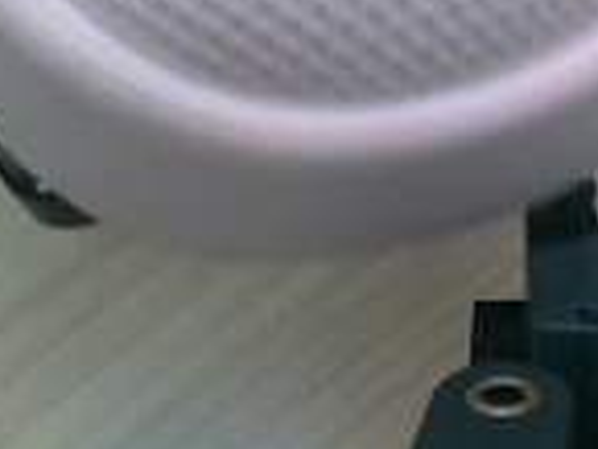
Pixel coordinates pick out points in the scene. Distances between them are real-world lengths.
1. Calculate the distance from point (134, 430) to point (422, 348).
0.056 m
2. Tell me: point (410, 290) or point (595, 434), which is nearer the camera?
Point (595, 434)
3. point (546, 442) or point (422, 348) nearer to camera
Point (546, 442)
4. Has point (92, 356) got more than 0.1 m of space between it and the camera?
Yes
